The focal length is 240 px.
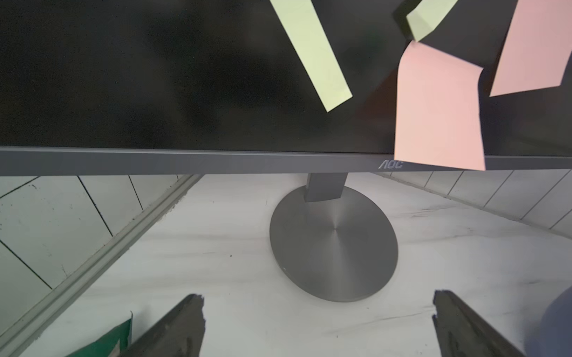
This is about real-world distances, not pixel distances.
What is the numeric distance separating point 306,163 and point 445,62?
11.2 centimetres

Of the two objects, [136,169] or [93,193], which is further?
[93,193]

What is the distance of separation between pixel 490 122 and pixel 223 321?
31.5cm

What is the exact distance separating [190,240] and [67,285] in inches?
5.04

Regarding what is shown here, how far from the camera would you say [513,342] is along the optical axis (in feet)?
0.890

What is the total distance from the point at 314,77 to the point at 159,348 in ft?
0.431

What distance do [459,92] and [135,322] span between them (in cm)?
35.5

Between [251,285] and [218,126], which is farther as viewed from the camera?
[251,285]

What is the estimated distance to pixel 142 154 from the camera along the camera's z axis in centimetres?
14.3

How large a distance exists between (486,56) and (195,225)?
1.197 ft

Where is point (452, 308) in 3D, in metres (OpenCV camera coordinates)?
(0.060, 0.044, 0.082)

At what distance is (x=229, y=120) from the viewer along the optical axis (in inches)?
5.69

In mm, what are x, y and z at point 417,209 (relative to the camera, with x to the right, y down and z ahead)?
(243, 52, 417)

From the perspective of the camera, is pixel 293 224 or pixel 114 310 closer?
pixel 114 310

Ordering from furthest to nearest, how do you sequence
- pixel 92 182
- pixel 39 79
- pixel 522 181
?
pixel 522 181 > pixel 92 182 > pixel 39 79

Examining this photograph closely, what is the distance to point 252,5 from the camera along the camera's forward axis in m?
0.114

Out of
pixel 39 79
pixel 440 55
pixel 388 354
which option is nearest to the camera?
pixel 39 79

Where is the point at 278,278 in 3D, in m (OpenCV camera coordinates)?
(-0.008, 0.119, 0.309)

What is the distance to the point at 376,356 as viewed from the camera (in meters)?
0.257

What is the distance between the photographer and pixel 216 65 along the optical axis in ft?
0.415

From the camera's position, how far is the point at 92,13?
0.109 meters

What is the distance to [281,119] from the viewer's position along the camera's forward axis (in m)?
0.150

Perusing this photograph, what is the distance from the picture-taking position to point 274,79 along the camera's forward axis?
0.444 feet
